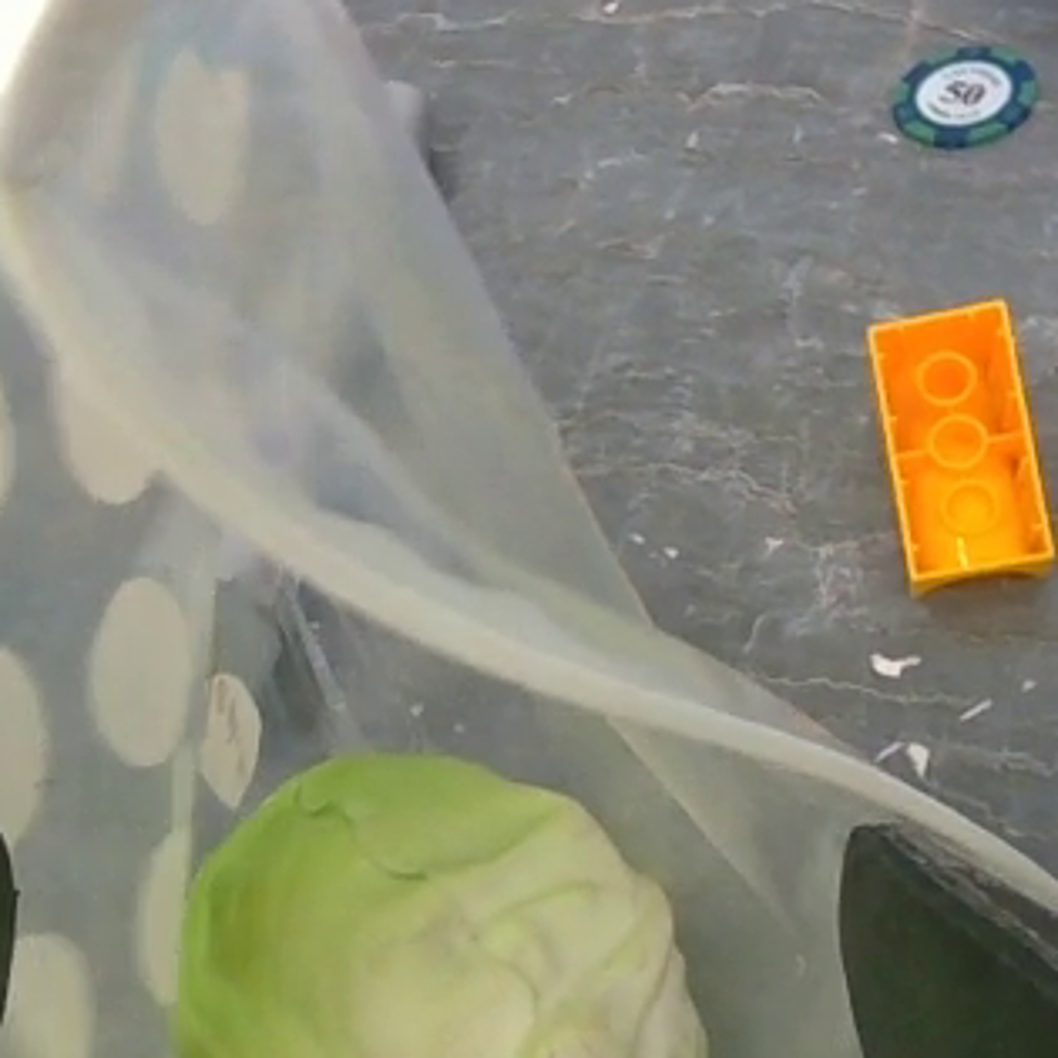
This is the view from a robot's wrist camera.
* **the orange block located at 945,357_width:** 32 millimeters
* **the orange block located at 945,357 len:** 62 millimeters
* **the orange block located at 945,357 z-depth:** 341 millimeters
